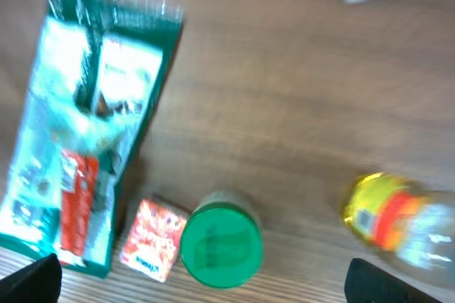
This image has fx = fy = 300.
Which way in the image should the bottle seen at <429, 233> be dragged so it ends up nearer the red-orange packet seen at <152, 243>, right or left?
Answer:
Left
Does the bottle seen at <429, 233> fall short of being as close to the camera as the red-orange packet seen at <152, 243>?
Answer:
No
To nest the red-orange packet seen at <152, 243> onto the bottle seen at <429, 233>, which horizontal direction must the red-orange packet seen at <152, 243> move as the camera sees it: left or right?
Answer:
Right
If the red-orange packet seen at <152, 243> gets picked up only if it is not closer to the camera than the bottle seen at <429, 233>, does the red-orange packet seen at <152, 243> get picked up?
Answer:
Yes
